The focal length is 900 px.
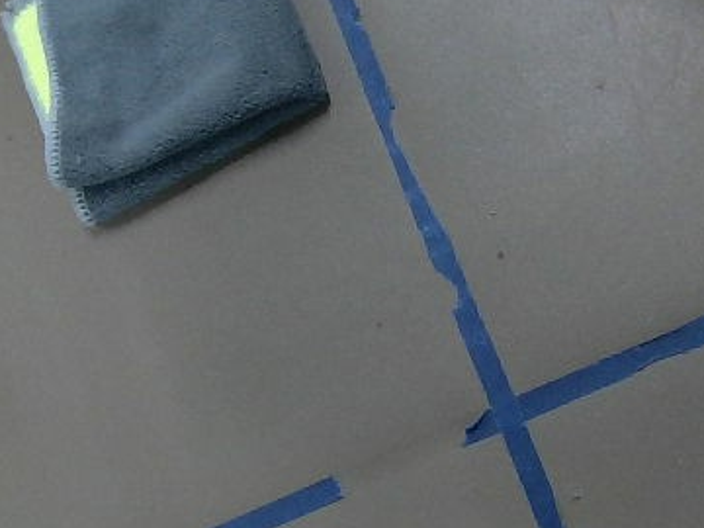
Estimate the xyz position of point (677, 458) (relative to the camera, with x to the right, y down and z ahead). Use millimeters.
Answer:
(114, 68, 305)

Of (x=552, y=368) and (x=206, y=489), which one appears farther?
(x=206, y=489)

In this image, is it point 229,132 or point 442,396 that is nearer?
point 442,396

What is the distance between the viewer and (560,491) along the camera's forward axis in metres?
0.316

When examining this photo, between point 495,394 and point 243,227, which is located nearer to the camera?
point 495,394

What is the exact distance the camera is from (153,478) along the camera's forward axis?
376 mm

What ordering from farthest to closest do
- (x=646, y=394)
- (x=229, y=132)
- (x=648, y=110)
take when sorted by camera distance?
(x=229, y=132) > (x=648, y=110) > (x=646, y=394)

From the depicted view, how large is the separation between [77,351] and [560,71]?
23.4cm

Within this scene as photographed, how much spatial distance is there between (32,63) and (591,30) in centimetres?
25.0

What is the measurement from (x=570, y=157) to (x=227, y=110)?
0.139 metres

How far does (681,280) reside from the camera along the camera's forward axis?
318mm

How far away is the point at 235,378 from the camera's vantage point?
0.372 m

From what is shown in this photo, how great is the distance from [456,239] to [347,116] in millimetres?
72

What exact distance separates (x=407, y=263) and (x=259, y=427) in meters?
0.089

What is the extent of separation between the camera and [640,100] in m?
0.337

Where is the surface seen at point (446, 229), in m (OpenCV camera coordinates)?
(0.037, -0.013, 0.353)

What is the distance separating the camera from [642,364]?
0.316 metres

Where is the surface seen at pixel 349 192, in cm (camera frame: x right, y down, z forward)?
(-0.1, -2.9, 37.2)

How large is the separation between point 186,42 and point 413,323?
0.156 m

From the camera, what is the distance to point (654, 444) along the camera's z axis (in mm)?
309

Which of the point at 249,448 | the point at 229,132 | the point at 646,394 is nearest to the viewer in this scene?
the point at 646,394

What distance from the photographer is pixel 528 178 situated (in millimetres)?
346

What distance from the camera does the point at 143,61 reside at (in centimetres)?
40.4
